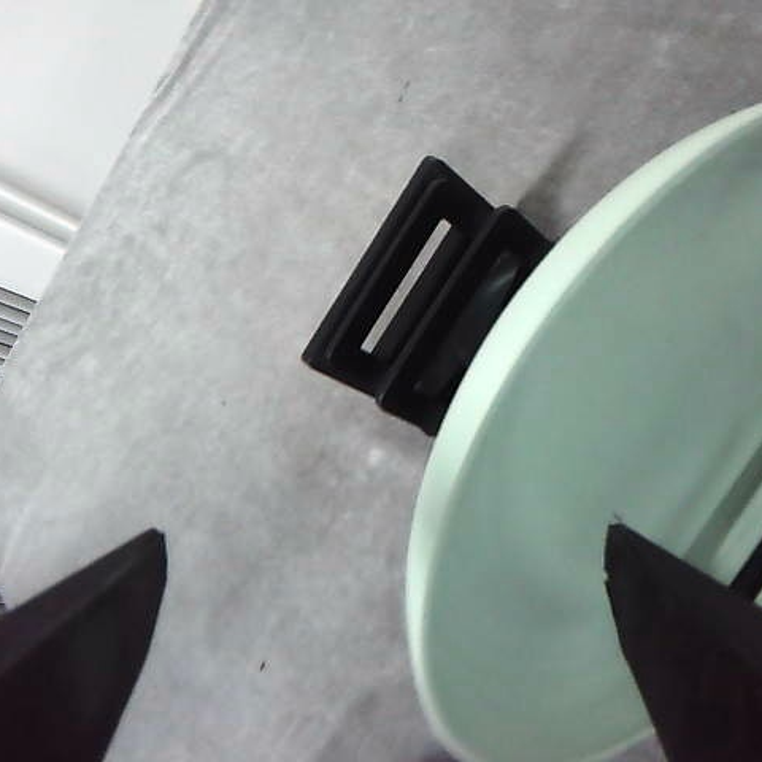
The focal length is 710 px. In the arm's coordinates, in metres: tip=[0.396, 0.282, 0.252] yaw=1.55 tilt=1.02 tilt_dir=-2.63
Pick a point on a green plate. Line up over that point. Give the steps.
Green plate: pixel (661, 384)
Spot straight below the gripper: (740, 653)
Gap right in the image ~ 0.027 m (as if seen from straight overhead; perspective puts the point's pixel left of the landing spot)
Gap up in the image ~ 0.056 m
Image right, in the arm's axes = (cos(yaw), sin(yaw)) = (cos(1.55), sin(1.55)) = (0.021, 1.000)
Image up, in the arm's axes = (-sin(yaw), cos(yaw)) = (-1.000, 0.021)
Move = gap right * image right + gap up * image up = 0.027 * (0.021, 1.000) + 0.056 * (-1.000, 0.021) = (-0.055, 0.028) m
New position = tip + move = (0.396, 0.282) + (-0.055, 0.028) = (0.341, 0.310) m
Distance to move = sqrt((-0.055)**2 + 0.028**2) = 0.062 m
Lined up before the move (within 0.02 m)? 0.062 >= 0.02, so no
